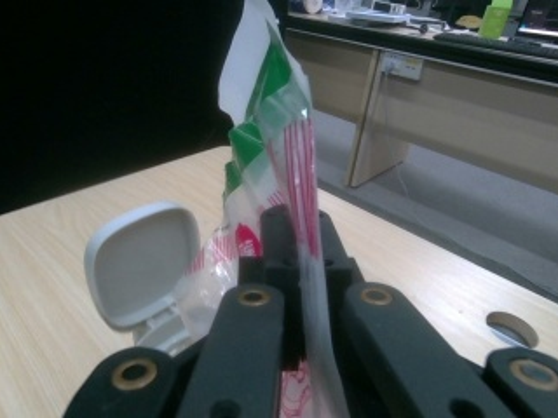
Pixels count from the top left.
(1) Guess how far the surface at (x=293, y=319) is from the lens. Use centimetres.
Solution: Along the camera's viewing axis, the surface at (x=293, y=319) is 7.9 cm out.
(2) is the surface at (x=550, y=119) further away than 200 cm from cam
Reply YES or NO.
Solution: NO.
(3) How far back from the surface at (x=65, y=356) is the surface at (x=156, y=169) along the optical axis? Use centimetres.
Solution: Behind the surface at (x=65, y=356), at a greater camera distance, sits the surface at (x=156, y=169), by 30.3 cm.
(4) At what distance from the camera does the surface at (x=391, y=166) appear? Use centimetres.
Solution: The surface at (x=391, y=166) has a depth from the camera of 224.7 cm.
